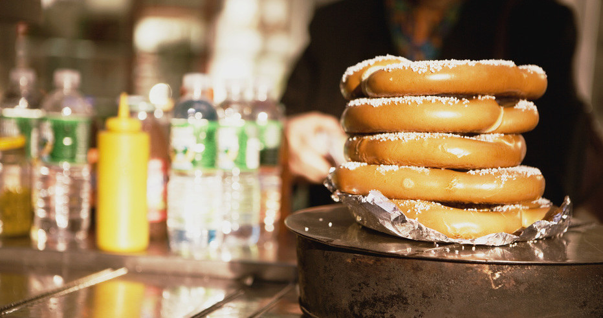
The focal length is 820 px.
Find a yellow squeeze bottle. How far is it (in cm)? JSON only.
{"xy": [122, 184], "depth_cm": 89.9}
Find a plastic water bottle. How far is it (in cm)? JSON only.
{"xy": [194, 171], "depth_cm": 94.6}
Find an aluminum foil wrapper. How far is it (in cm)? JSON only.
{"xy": [413, 230], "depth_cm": 65.4}
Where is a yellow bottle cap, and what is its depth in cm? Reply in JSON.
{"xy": [123, 118], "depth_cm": 90.8}
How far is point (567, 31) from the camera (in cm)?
124.0
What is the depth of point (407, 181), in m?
0.667
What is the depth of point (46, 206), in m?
1.040
